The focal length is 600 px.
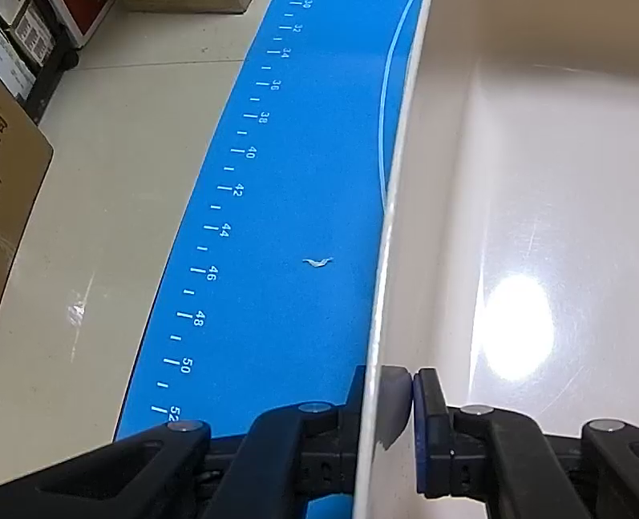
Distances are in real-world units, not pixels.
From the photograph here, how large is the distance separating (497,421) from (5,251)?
0.84 meters

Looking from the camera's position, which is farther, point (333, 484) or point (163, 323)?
point (163, 323)

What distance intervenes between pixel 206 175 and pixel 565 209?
0.15 meters

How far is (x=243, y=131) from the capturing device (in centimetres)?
26.7

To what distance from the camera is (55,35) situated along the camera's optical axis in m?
0.91

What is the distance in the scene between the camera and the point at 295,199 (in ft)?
0.81

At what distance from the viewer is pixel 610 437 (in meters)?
0.09

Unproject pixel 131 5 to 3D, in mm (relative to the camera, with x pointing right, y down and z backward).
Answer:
(-353, -454, -983)

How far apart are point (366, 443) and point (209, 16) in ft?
3.26

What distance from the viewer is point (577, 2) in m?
0.23

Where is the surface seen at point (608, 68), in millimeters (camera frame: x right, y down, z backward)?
(134, -90, -247)

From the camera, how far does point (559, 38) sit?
0.797 ft

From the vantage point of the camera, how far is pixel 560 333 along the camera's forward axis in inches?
8.06

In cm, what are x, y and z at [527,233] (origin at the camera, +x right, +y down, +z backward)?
(8.1, -1.0, -22.4)

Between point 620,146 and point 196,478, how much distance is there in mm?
227

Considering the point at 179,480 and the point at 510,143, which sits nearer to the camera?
the point at 179,480

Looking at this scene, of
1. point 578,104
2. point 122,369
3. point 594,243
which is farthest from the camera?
point 122,369

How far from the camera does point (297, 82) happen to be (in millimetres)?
275

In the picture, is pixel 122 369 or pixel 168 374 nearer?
pixel 168 374

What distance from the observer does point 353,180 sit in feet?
0.81

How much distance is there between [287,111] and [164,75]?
2.386ft

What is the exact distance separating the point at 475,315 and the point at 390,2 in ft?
0.57

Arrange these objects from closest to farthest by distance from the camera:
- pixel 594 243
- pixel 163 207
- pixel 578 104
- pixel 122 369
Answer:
pixel 594 243 < pixel 578 104 < pixel 122 369 < pixel 163 207
